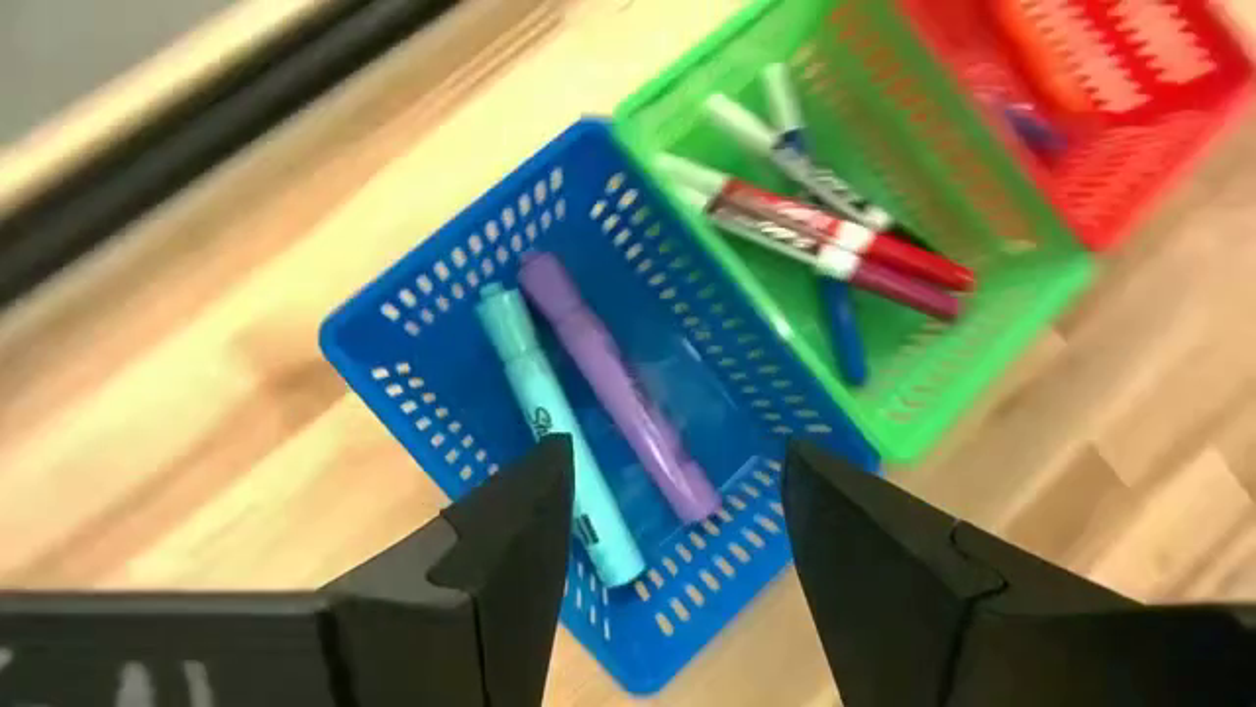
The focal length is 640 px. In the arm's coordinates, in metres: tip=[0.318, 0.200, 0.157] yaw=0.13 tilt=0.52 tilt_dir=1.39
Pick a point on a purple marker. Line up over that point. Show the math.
Purple marker: at (619, 383)
Where the gripper would land: (597, 460)
Error right in the picture ~ 0.006 m
Error up in the picture ~ 0.028 m
Picture right, in the arm's axes = (cos(yaw), sin(yaw)) = (cos(0.13), sin(0.13)) = (0.992, 0.130)
Picture up, in the arm's axes = (-sin(yaw), cos(yaw)) = (-0.130, 0.992)
Move = error right * picture right + error up * picture up = 0.006 * (0.992, 0.130) + 0.028 * (-0.130, 0.992) = (0.002, 0.029) m
Goal = tip + move = (0.318, 0.200) + (0.002, 0.029) = (0.320, 0.229) m
Distance to move = sqrt(0.002**2 + 0.029**2) = 0.029 m
Lined up before the move (within 0.02 m)? 0.029 >= 0.02, so no
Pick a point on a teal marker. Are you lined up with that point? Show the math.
Teal marker: at (548, 411)
Where the gripper would land: (597, 460)
Error right in the picture ~ -0.021 m
Error up in the picture ~ 0.018 m
Picture right, in the arm's axes = (cos(yaw), sin(yaw)) = (cos(0.13), sin(0.13)) = (0.992, 0.130)
Picture up, in the arm's axes = (-sin(yaw), cos(yaw)) = (-0.130, 0.992)
Move = error right * picture right + error up * picture up = -0.021 * (0.992, 0.130) + 0.018 * (-0.130, 0.992) = (-0.023, 0.015) m
Goal = tip + move = (0.318, 0.200) + (-0.023, 0.015) = (0.295, 0.215) m
Distance to move = sqrt((-0.023)**2 + 0.015**2) = 0.027 m
Lined up (within 0.02 m)? 0.027 >= 0.02, so no
